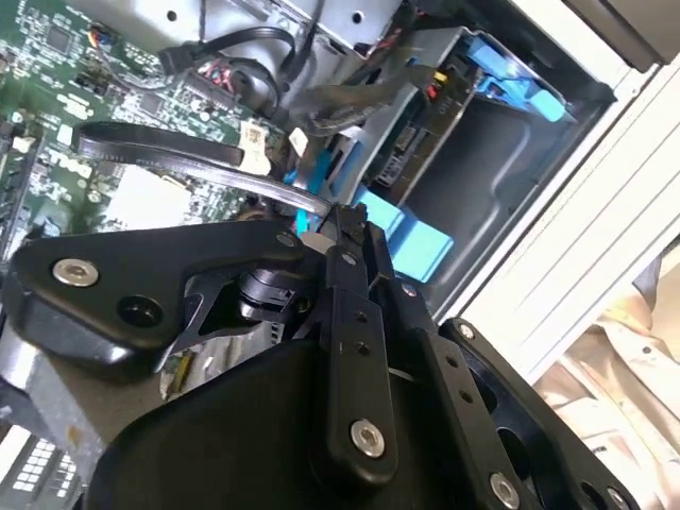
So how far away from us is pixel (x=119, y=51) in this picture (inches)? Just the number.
10.1

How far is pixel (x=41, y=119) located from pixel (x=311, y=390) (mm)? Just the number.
288

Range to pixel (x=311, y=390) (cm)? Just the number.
7.7

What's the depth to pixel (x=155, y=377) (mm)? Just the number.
70

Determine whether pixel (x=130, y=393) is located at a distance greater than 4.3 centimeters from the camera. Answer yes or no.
yes

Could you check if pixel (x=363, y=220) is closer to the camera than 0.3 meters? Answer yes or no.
yes

